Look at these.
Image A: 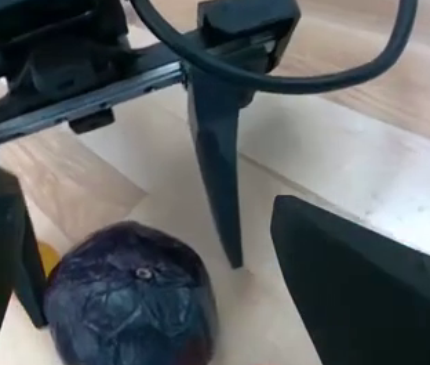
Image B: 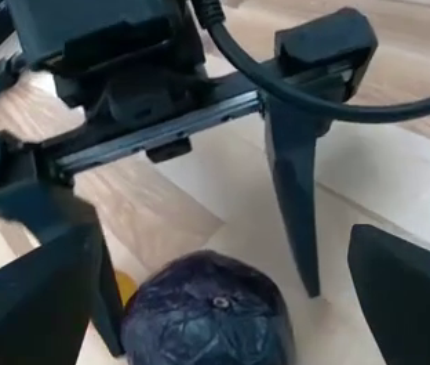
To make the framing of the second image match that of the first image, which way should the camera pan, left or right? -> right
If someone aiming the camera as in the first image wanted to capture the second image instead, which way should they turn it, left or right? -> left
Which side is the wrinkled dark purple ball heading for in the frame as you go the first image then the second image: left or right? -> right
